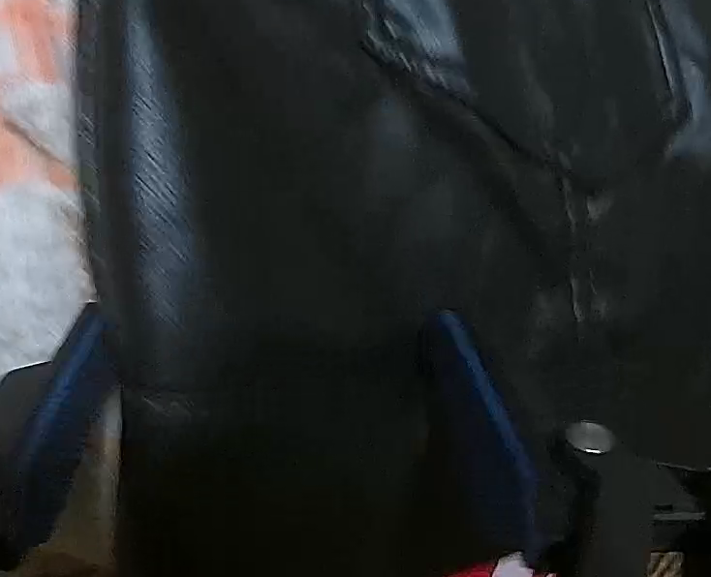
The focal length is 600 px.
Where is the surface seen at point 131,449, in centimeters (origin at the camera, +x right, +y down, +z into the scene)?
(-3.8, 3.0, 9.9)

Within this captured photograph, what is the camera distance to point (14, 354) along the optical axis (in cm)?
10.0

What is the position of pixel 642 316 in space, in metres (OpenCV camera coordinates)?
(0.077, 0.010, 0.148)

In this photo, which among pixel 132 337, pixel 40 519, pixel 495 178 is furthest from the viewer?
pixel 495 178

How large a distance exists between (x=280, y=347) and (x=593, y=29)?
5.12 inches

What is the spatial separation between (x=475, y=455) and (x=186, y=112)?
0.078 meters

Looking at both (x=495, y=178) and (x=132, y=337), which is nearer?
(x=132, y=337)

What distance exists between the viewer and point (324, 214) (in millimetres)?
114

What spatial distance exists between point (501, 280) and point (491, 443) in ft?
0.164

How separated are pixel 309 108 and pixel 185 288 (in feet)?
0.145

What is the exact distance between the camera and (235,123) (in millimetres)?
107

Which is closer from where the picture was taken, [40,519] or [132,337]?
[40,519]

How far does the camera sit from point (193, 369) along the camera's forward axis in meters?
0.100

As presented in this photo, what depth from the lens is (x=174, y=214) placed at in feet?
0.328

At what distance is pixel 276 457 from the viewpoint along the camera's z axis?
0.349 ft

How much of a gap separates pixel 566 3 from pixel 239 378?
137 millimetres

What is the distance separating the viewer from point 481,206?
0.131 m

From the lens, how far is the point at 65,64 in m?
0.106

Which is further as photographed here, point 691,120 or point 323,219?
point 691,120

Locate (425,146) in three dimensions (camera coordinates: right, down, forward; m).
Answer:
(0.016, -0.030, 0.127)

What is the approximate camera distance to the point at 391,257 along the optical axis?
12.0cm

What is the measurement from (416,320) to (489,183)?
0.037m

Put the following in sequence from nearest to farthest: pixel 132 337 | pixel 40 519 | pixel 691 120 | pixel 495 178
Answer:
pixel 40 519 < pixel 132 337 < pixel 495 178 < pixel 691 120
